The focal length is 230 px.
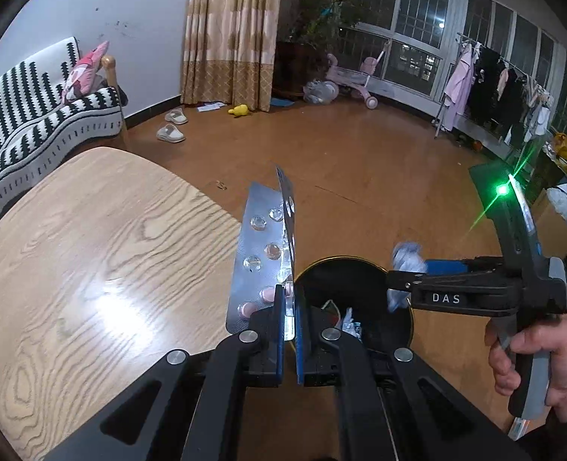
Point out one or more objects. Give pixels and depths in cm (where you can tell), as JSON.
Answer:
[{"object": "wrapper", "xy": [407, 254]}, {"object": "striped sofa", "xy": [33, 113]}, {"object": "light wooden table", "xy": [78, 260]}, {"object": "folded silver pill blister pack", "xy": [263, 248], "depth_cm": 15.5}, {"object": "clothes rack", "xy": [488, 86]}, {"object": "black gold-rimmed trash bin", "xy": [404, 319], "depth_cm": 37.3}]

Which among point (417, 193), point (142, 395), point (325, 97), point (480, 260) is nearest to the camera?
point (142, 395)

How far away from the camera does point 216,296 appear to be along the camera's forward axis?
0.550 feet

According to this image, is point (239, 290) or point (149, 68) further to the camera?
point (149, 68)

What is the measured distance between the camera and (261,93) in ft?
5.154

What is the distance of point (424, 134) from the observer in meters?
1.911

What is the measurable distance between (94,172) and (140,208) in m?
0.169

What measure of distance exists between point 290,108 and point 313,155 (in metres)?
0.862

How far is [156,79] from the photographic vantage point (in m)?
1.422

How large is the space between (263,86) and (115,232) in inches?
67.93

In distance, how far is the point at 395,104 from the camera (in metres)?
2.373

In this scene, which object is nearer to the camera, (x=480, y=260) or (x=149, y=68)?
(x=480, y=260)

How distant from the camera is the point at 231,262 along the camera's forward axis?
0.190m

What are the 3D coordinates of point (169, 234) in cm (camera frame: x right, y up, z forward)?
(-11.0, -0.3, 20.5)

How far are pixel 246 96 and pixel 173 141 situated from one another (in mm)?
743

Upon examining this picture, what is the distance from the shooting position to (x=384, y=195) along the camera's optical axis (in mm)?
1042

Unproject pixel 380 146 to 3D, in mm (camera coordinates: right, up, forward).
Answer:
(679, 598, 1456)

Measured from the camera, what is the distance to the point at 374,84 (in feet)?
7.665
